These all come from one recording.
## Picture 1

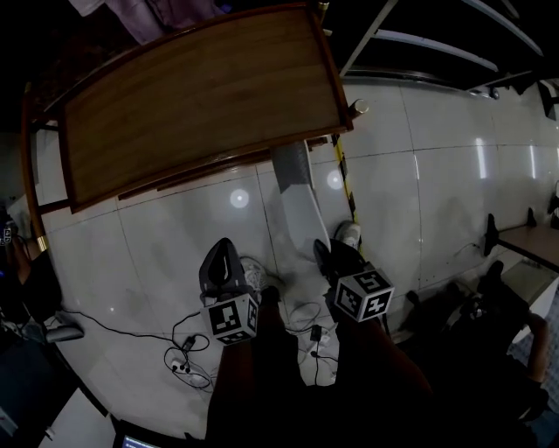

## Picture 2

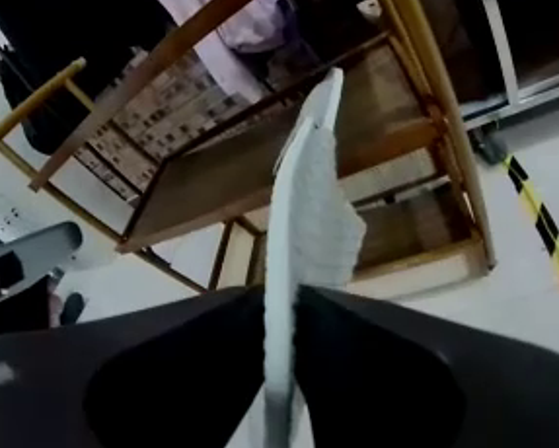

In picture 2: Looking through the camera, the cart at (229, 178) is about 51.8 cm away.
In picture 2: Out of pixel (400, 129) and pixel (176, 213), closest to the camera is pixel (400, 129).
